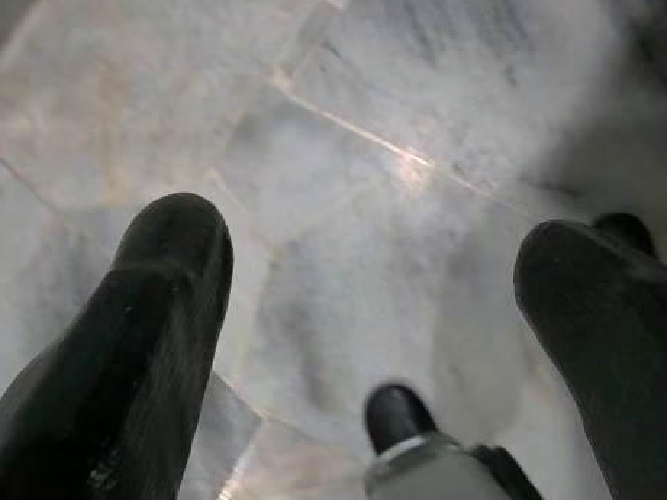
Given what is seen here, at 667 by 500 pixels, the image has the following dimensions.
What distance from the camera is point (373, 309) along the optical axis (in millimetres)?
637

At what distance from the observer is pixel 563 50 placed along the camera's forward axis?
64.2 centimetres

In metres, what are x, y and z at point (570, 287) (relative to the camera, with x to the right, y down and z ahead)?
(0.036, 0.006, 0.089)

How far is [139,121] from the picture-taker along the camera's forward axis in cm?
66.0

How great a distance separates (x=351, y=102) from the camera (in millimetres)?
650

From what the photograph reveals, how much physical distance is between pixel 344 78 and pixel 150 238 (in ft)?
1.97

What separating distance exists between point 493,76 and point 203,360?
2.055ft

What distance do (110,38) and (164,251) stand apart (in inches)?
26.65

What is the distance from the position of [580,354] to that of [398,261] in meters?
0.56

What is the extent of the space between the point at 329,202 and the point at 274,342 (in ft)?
0.53

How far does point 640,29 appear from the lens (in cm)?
63.8

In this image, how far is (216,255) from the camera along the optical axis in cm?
9.4

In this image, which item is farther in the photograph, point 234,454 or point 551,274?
point 234,454

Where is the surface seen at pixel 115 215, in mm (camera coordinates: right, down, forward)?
(-242, -39, 656)

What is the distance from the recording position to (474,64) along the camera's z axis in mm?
646

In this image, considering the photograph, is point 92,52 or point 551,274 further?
point 92,52

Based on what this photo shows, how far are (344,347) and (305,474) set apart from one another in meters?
0.14

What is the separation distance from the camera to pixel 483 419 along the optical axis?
62.4cm

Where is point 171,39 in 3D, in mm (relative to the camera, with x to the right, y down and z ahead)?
(-185, -241, 663)

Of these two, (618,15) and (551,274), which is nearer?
(551,274)

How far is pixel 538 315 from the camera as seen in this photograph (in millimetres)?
99
